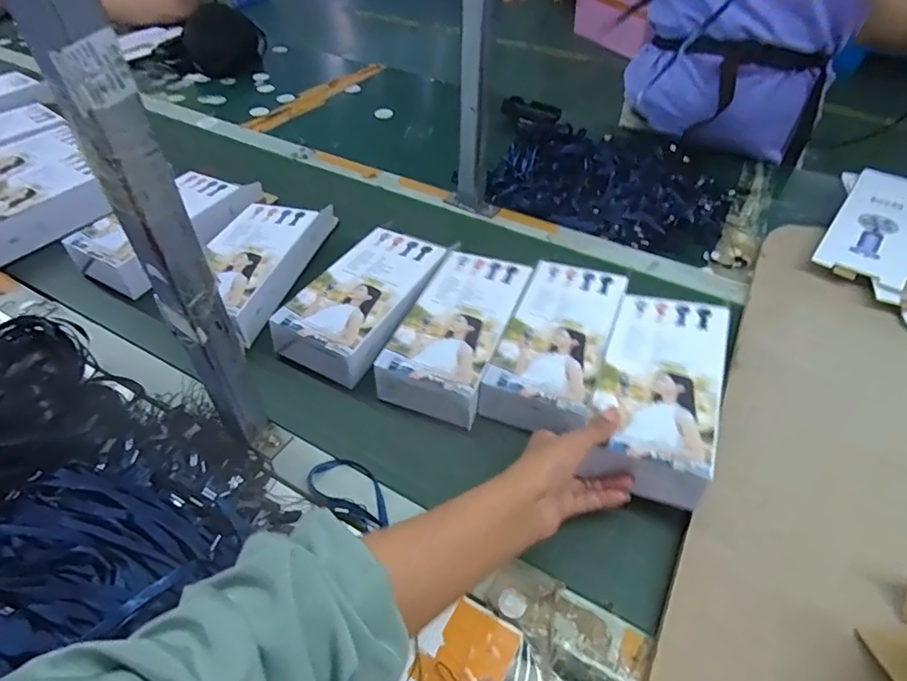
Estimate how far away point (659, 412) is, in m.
0.439
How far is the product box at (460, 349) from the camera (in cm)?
54.9
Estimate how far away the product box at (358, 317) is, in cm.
57.5
